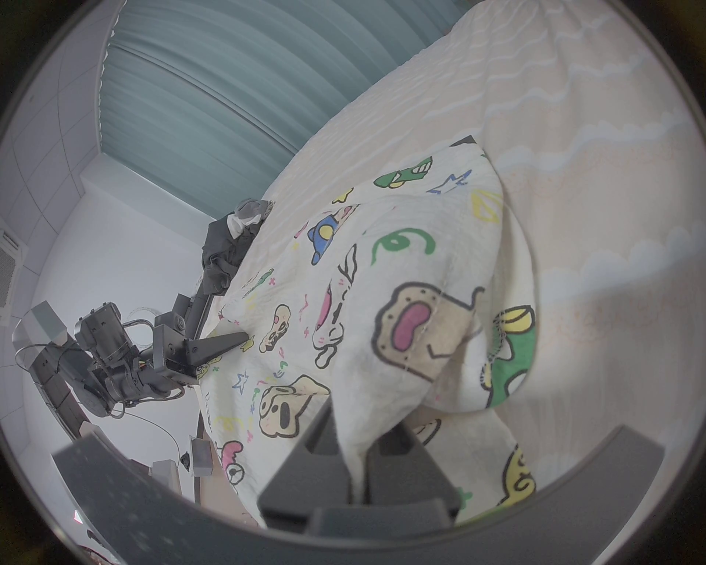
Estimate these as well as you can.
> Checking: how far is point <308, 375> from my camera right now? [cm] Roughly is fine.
13cm
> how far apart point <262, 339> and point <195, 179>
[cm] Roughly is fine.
251cm
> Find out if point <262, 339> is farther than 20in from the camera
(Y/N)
N
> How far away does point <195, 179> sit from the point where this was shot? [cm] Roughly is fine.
159cm
